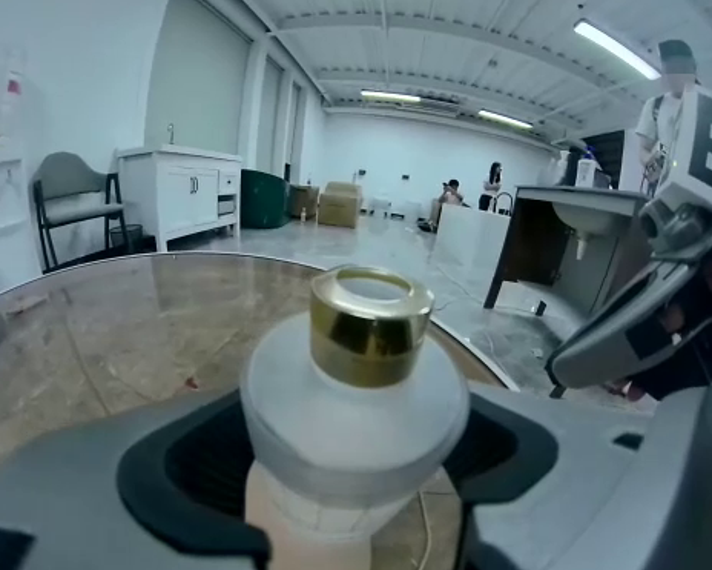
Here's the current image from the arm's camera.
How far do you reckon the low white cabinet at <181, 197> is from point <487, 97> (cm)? 513.5
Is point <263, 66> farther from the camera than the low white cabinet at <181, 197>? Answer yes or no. yes
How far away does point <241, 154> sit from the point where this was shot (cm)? 266.1
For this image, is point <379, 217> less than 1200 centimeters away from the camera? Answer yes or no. yes
